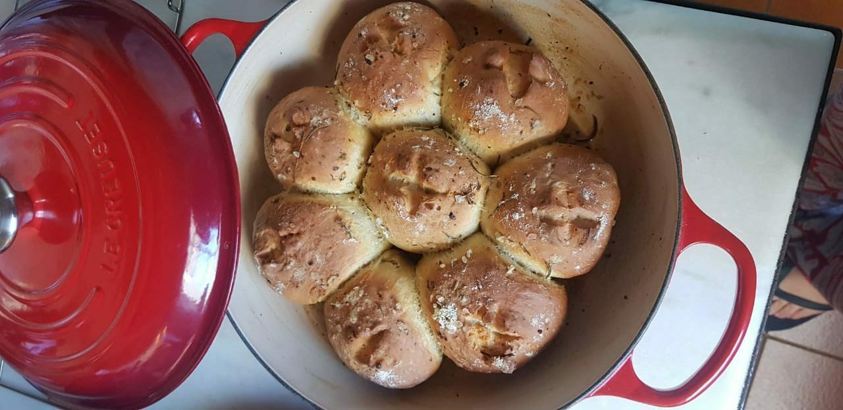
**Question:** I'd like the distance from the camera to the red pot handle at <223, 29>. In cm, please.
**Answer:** That's 42.3 centimeters.

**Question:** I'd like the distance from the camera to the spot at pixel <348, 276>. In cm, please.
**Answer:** That's 43.1 centimeters.

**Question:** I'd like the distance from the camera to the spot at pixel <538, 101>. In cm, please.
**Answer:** That's 40.2 centimeters.

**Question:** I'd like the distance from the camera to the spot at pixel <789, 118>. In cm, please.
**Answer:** That's 44.9 centimeters.

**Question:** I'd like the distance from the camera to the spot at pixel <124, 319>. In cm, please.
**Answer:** That's 31.8 centimeters.

